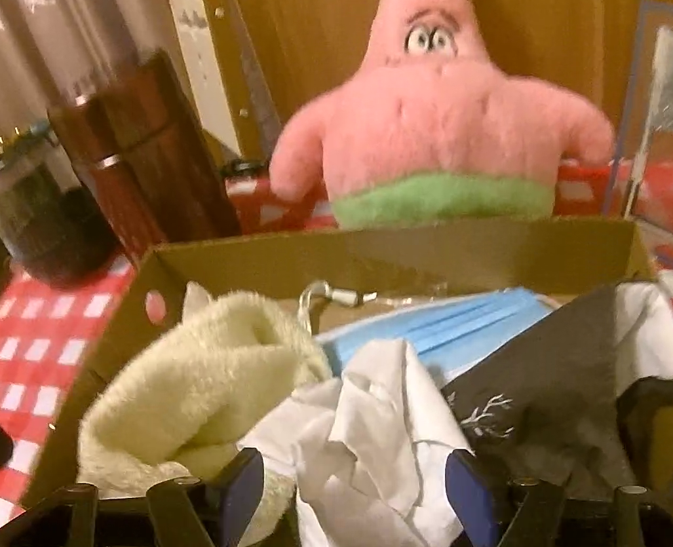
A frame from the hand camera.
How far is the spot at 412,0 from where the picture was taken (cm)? 30.8 cm
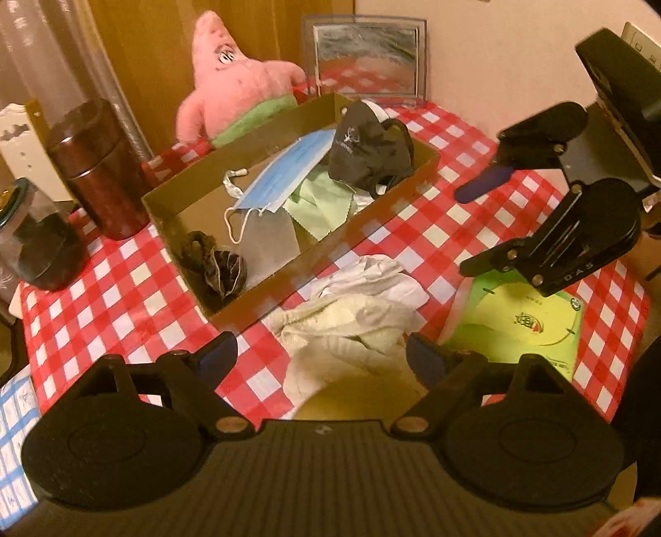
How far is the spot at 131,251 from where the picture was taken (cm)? 38.5 cm
